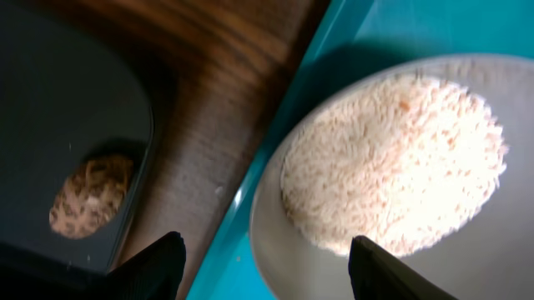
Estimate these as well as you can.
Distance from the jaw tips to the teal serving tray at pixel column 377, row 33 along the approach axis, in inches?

2.0

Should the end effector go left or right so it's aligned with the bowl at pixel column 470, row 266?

right

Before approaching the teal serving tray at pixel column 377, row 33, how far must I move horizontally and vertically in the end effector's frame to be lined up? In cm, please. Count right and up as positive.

(4.6, 6.7)

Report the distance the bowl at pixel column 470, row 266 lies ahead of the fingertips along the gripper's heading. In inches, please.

0.6

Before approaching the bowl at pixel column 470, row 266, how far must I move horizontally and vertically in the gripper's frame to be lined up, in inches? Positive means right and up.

(3.6, -1.1)

